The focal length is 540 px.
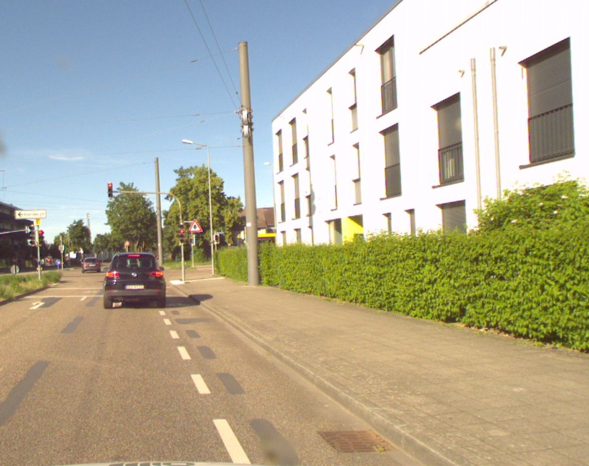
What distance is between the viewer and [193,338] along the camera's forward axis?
964 centimetres

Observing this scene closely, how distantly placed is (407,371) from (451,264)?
12.2 feet

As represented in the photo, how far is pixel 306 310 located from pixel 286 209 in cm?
1875

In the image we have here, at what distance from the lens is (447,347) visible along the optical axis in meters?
7.99

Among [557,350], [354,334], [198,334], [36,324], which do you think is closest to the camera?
[557,350]

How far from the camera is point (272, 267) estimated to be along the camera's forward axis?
884 inches

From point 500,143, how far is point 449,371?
30.8 ft

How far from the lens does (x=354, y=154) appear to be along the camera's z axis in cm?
2275

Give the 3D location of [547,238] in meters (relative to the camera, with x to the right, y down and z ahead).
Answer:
(2.98, 0.09, 7.90)

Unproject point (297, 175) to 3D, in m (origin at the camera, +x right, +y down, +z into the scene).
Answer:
(-0.19, -3.03, 29.89)

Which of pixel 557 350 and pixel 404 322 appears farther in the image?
pixel 404 322

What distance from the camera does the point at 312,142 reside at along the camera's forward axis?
88.3 feet

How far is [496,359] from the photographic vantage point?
718cm

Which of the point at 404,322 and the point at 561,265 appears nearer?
the point at 561,265

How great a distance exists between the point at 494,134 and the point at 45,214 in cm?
2274

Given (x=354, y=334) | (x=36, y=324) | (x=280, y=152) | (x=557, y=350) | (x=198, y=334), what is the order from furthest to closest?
(x=280, y=152)
(x=36, y=324)
(x=198, y=334)
(x=354, y=334)
(x=557, y=350)

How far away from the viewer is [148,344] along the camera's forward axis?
8.83 meters

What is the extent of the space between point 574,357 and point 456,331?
215 centimetres

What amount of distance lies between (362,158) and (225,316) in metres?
11.9

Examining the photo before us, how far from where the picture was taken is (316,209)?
2671cm

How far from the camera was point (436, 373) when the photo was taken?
6483mm

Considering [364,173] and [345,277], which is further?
[364,173]

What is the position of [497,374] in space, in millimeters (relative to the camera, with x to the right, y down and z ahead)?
(1980, 1472, 6363)
